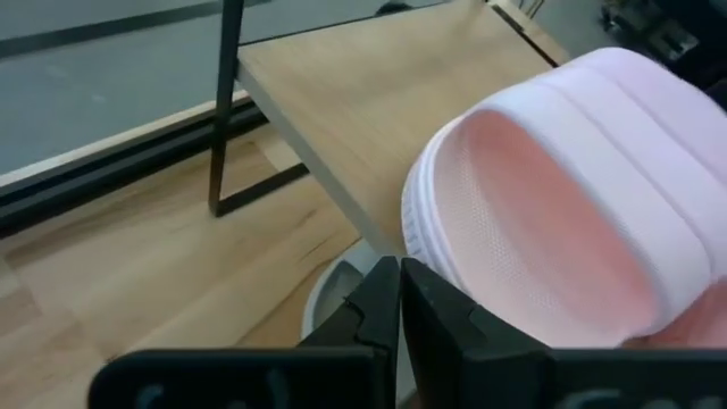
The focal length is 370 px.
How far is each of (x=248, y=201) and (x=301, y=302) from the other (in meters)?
0.09

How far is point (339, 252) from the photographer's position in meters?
0.28

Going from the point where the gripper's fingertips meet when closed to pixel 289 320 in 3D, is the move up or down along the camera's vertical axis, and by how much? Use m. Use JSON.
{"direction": "down", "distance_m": 0.056}

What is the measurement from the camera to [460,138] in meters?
0.14

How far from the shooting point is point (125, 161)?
24.4 cm

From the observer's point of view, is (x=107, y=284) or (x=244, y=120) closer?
(x=107, y=284)

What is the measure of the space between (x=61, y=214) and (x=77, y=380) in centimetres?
10.1

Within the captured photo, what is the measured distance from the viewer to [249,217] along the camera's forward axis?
270 millimetres

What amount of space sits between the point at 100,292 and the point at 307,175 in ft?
0.53

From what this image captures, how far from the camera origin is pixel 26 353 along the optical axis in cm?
19.1

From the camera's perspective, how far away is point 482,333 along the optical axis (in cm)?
6.2

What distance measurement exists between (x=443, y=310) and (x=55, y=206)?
0.26 meters

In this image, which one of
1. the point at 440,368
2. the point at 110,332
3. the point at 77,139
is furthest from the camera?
the point at 77,139

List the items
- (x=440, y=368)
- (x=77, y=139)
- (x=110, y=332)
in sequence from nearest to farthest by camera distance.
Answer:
(x=440, y=368)
(x=110, y=332)
(x=77, y=139)

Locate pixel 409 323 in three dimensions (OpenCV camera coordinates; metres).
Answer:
(0.010, 0.028, 0.088)

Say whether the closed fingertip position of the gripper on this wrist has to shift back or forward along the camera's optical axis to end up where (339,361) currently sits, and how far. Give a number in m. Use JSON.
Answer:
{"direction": "back", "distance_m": 0.076}

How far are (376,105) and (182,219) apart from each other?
16.9 cm

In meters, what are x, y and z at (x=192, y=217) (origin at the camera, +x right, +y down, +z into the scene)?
(-0.121, 0.007, 0.255)

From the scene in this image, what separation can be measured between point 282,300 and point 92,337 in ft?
0.35

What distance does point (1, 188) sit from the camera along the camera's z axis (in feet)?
0.69

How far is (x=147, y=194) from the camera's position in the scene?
0.25m

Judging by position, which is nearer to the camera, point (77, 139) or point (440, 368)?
point (440, 368)

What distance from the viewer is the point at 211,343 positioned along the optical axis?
0.22 meters

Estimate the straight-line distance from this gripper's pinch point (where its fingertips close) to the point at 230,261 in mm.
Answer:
175

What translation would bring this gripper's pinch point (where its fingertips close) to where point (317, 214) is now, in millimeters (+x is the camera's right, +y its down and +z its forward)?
(-49, -14, 182)

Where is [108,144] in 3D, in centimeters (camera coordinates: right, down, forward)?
(-17.2, -4.2, 24.3)

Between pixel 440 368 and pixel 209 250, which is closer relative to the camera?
pixel 440 368
